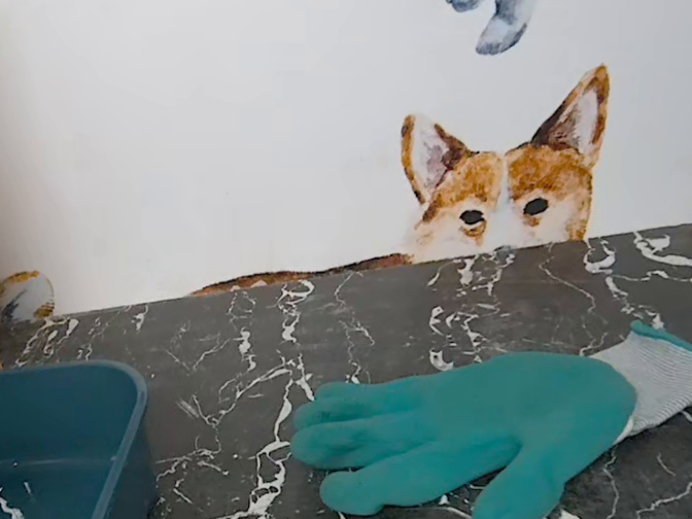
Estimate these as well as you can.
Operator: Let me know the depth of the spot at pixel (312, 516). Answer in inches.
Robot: 14.0 inches
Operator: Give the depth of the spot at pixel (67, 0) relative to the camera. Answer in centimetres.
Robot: 54.4 centimetres
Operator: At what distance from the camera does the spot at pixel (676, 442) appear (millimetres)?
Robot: 380 millimetres
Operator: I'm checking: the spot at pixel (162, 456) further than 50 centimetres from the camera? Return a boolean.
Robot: False
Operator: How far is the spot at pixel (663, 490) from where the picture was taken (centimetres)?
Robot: 35.3 centimetres
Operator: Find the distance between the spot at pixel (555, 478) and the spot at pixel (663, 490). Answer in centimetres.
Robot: 5.3 centimetres
